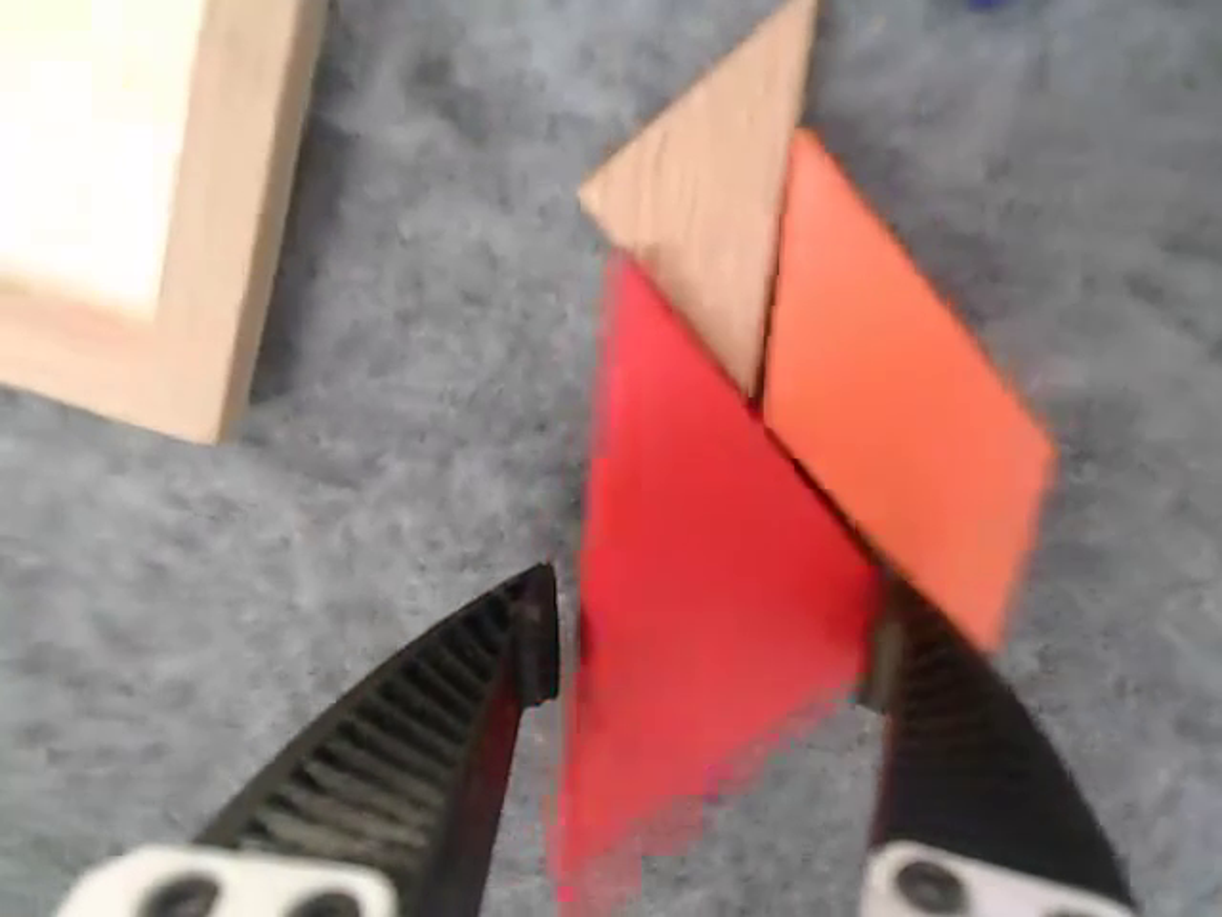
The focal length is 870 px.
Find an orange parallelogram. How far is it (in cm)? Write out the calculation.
Pixel: (898, 402)
Edges: (801, 463), (967, 332)
Span in pixels = sqrt((967 - 801)^2 + (463 - 332)^2) = 211 px
True span: about 2.6 cm
Distance from the camera = focal length * true span / span in pixels = 870 * 2.6 / 211 = 10.7 cm
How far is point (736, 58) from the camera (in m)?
0.10
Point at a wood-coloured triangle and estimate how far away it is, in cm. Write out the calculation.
Pixel: (716, 213)
Edges: (598, 168), (781, 197)
Span in pixels = sqrt((781 - 598)^2 + (197 - 168)^2) = 185 px
True span: about 2.1 cm
Distance from the camera = focal length * true span / span in pixels = 870 * 2.1 / 185 = 9.9 cm
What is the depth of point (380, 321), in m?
0.11
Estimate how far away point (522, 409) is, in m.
0.12
